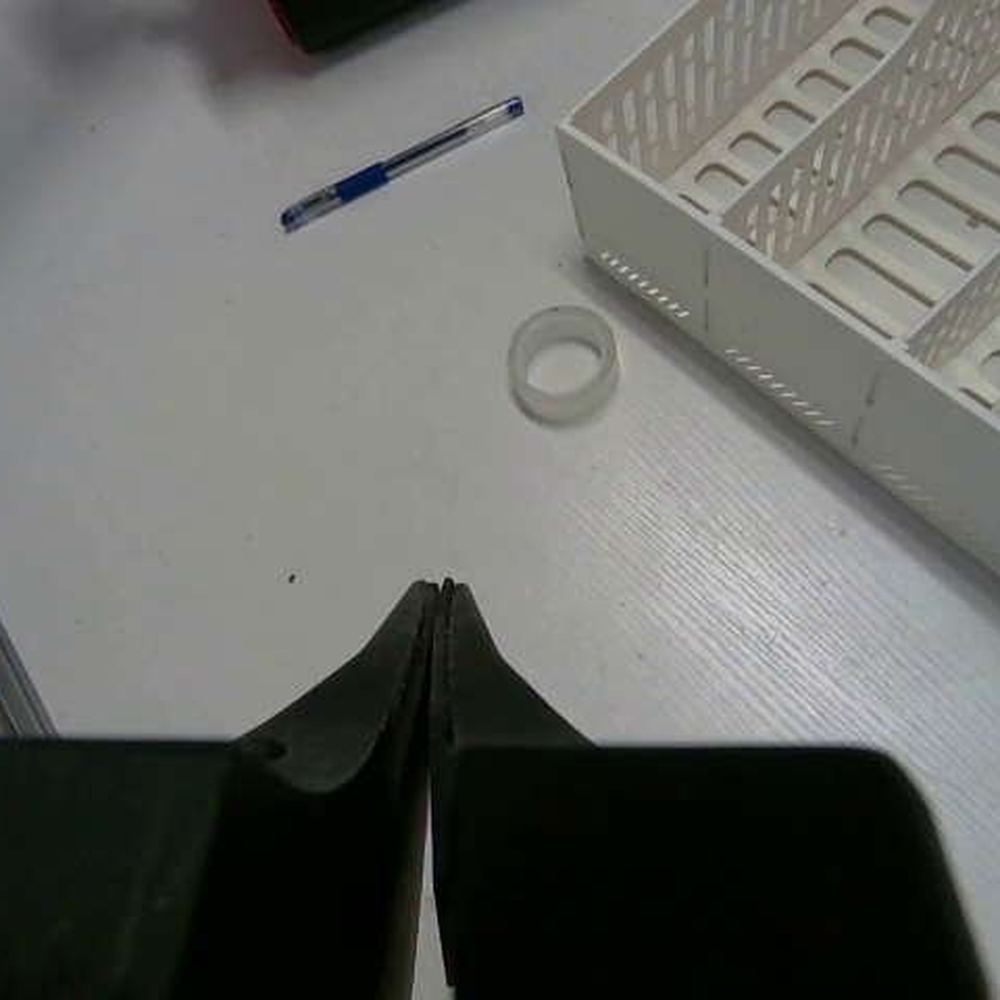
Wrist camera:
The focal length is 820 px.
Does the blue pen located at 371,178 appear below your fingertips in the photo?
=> No.
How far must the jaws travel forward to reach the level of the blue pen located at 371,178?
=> 353 mm.
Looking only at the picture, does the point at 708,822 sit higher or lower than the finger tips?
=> Lower.
